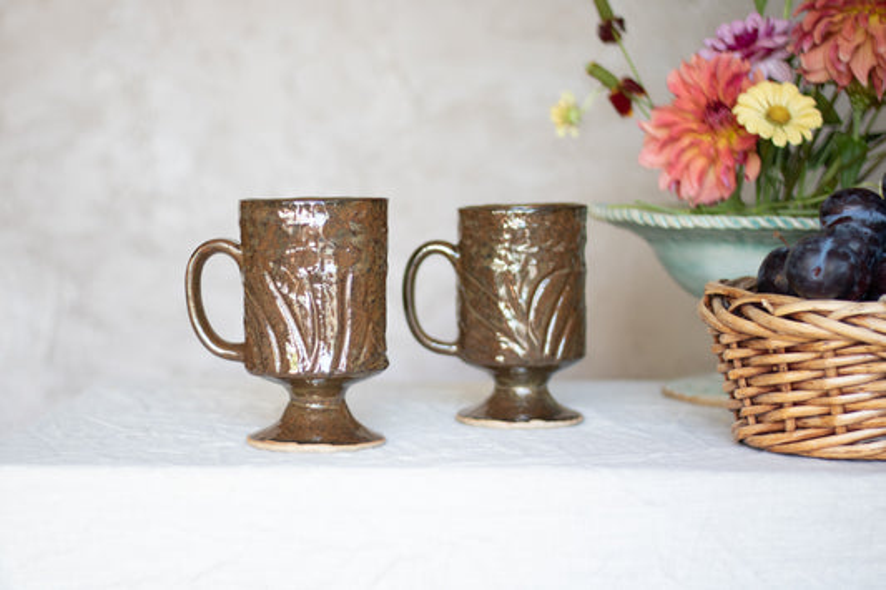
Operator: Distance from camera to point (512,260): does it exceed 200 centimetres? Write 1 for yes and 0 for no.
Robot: 0
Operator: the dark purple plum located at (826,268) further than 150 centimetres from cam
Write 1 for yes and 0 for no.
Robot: 0
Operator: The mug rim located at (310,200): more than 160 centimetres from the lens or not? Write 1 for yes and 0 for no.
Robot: 0
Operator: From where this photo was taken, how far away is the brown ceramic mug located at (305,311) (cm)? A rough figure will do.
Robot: About 90 centimetres from the camera.
